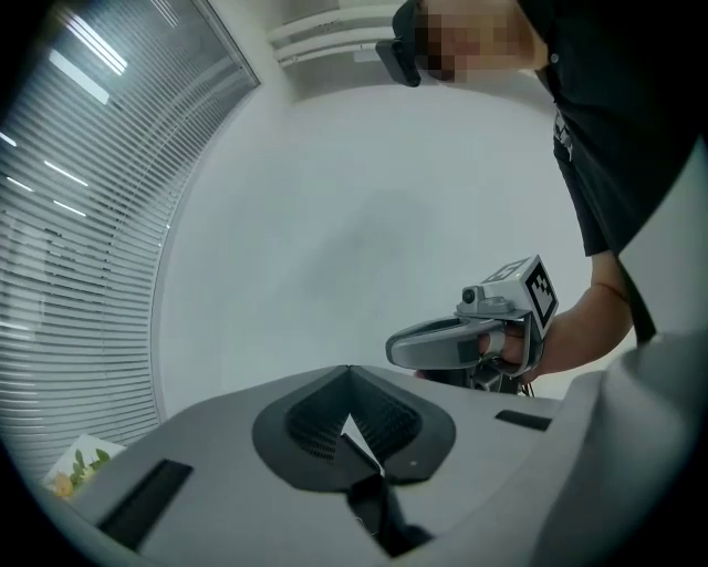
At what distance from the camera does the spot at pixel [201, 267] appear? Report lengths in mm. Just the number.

511

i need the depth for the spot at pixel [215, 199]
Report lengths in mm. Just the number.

531

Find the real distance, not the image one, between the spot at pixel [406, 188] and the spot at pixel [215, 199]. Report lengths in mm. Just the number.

770

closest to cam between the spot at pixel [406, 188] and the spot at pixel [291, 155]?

spot at pixel [406, 188]

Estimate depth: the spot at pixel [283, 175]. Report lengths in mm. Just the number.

671

